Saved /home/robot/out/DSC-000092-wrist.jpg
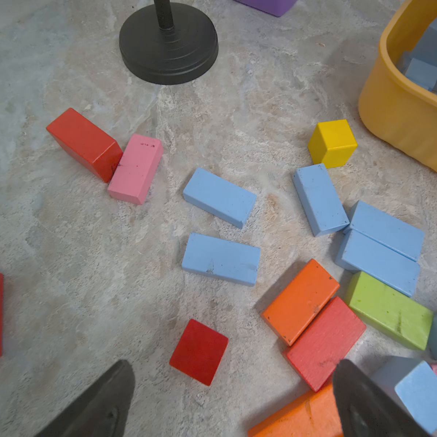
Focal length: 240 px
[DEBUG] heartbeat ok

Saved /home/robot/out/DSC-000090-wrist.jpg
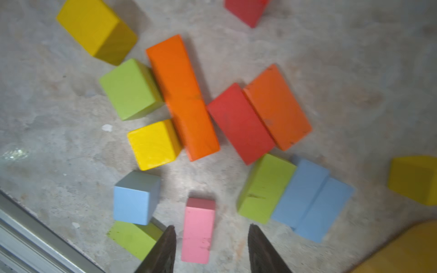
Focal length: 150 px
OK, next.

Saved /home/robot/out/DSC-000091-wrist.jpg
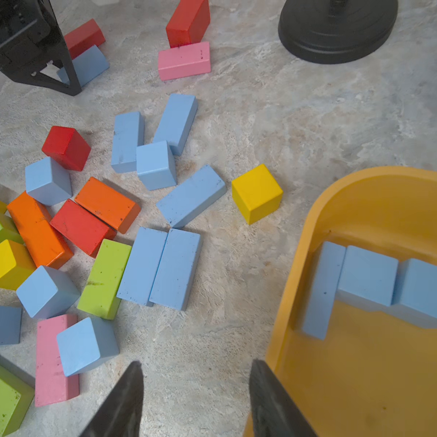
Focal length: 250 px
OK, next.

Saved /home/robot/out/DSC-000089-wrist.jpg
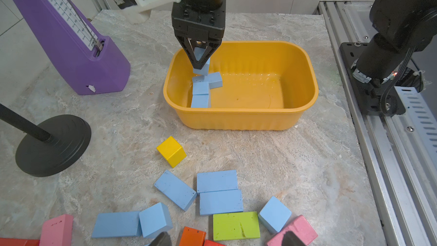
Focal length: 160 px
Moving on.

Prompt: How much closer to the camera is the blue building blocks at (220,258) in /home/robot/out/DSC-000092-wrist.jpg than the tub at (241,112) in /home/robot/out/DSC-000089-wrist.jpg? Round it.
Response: 4cm

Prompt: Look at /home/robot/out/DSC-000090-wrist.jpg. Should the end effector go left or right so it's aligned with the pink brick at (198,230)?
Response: Left

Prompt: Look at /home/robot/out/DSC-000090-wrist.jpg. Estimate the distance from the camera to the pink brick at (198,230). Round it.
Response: 15cm

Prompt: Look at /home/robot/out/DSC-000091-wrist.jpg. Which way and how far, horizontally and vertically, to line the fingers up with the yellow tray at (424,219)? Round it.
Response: Right by 15cm, up by 2cm

